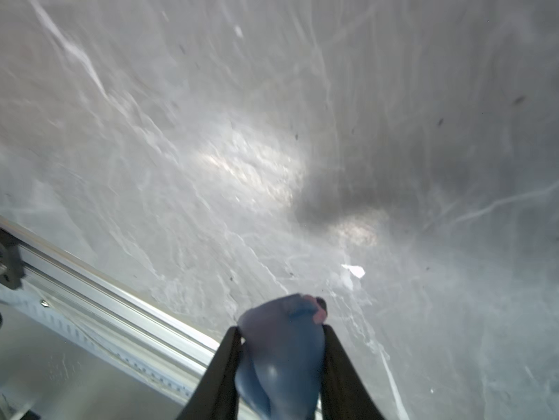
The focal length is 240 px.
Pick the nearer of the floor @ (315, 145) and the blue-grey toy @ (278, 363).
the blue-grey toy
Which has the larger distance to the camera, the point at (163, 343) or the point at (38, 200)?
the point at (163, 343)
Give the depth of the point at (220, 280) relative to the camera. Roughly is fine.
roughly 172 mm
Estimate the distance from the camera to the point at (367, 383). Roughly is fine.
roughly 178 mm
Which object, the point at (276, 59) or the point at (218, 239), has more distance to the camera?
the point at (218, 239)
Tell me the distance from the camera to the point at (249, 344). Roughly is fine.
roughly 89 mm
